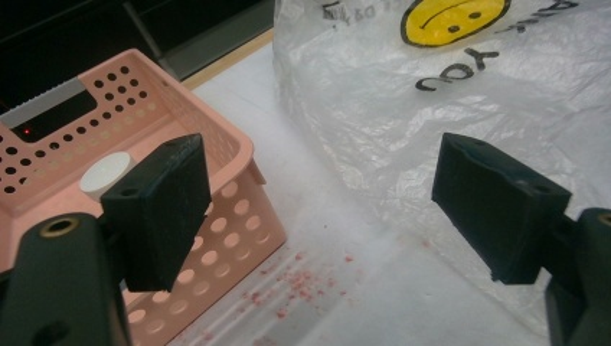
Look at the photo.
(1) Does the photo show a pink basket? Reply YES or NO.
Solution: YES
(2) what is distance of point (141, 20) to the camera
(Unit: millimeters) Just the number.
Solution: 1412
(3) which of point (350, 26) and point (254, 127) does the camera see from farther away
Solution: point (350, 26)
